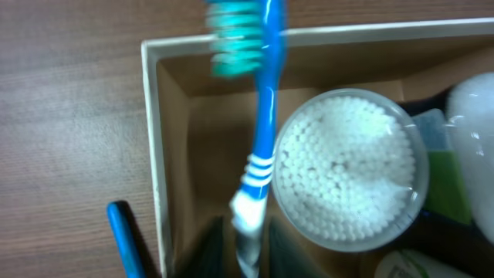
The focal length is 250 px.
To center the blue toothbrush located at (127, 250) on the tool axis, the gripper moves 8.9cm to the left and 8.5cm down.
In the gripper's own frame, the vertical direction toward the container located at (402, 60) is up.
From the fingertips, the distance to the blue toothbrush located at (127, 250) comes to 13.7cm.
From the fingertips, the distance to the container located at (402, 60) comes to 14.2cm.
